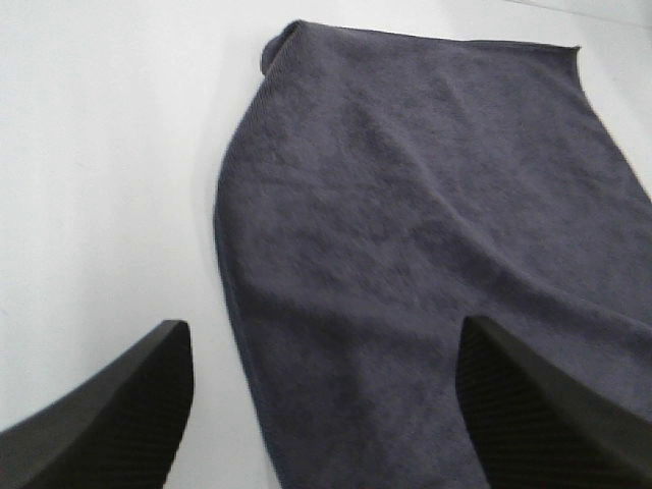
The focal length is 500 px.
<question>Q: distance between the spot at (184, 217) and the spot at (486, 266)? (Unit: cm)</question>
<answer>approx. 17.4 centimeters</answer>
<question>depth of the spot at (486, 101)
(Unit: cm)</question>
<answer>approx. 38.3 centimeters</answer>
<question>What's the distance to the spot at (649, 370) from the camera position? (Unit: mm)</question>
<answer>approx. 306 millimeters</answer>
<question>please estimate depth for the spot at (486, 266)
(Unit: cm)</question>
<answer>approx. 29.8 centimeters</answer>
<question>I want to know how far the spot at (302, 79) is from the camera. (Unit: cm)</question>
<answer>approx. 31.1 centimeters</answer>
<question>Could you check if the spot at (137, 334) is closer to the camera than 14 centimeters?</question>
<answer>nope</answer>
